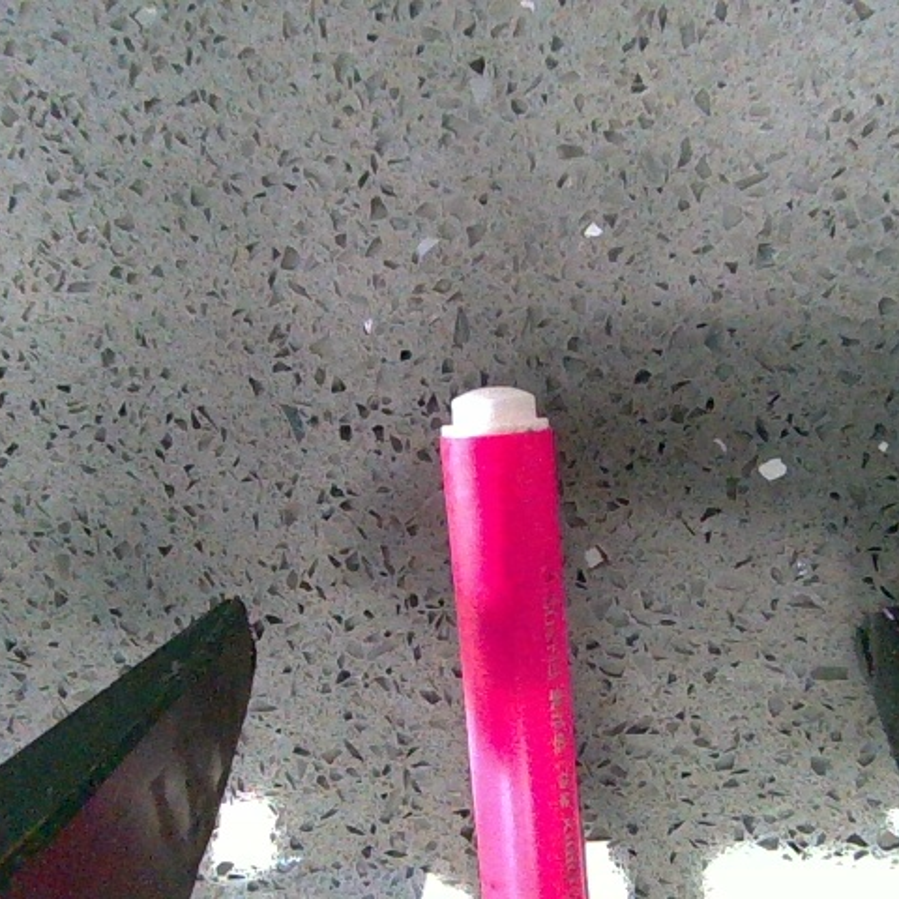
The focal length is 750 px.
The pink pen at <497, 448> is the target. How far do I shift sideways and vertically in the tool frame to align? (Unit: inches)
0.3 to the left, 0.8 up
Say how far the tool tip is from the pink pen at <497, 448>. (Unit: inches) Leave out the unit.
1.0
